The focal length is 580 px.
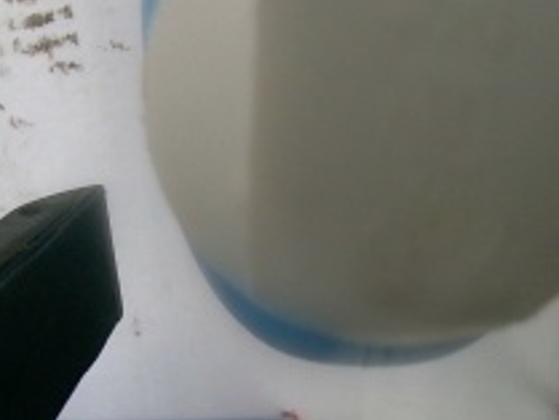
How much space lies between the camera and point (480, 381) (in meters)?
0.296

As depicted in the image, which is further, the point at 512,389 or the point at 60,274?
the point at 512,389

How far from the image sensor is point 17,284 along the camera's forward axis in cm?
7.3

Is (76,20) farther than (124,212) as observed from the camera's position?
No

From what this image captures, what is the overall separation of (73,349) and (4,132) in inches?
8.94

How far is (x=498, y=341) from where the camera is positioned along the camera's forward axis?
287mm

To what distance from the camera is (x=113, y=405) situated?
33.0 cm

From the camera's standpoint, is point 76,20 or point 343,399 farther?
point 343,399

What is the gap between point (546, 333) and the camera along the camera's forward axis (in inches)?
11.08

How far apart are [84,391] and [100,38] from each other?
7.37 inches

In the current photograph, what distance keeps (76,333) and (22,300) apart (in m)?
0.014

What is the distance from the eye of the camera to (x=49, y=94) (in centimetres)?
27.4

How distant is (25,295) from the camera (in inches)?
2.94

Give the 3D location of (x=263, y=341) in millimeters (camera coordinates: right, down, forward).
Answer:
(-7, 67, 301)

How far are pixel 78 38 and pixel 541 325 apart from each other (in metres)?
0.257

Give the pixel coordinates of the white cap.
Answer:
(402, 94)

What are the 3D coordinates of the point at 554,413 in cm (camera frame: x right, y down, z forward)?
(14.6, 10.8, 29.7)

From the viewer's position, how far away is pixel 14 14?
0.263 m
